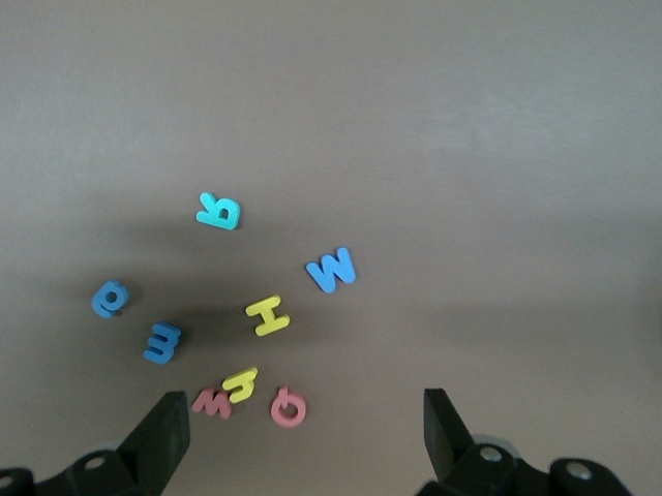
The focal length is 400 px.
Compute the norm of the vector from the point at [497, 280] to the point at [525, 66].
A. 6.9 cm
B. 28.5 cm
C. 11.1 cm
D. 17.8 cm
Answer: D.
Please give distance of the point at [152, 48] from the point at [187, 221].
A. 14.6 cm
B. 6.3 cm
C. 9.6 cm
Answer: A.
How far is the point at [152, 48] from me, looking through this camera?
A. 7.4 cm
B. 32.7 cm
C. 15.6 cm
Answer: B.
